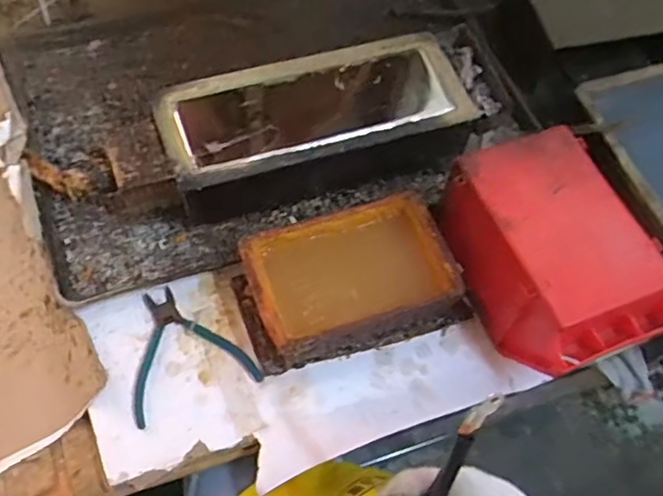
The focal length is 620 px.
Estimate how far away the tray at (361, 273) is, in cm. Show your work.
Endpoints: (240, 311), (449, 251)
Actual size ~ 22.8 cm
Size in pixels = sqrt((449 - 240)**2 + (311 - 251)**2) = 217 px
Distance from the camera = focal length * actual size / size in pixels = 620 * 22.8 / 217 = 65.1 cm
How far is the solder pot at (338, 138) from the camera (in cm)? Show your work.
Endpoints: (168, 159), (462, 81)
Actual size ~ 35.0 cm
Size in pixels = sqrt((462 - 168)**2 + (159 - 81)**2) = 304 px
Distance from the camera = focal length * actual size / size in pixels = 620 * 35.0 / 304 = 71.4 cm
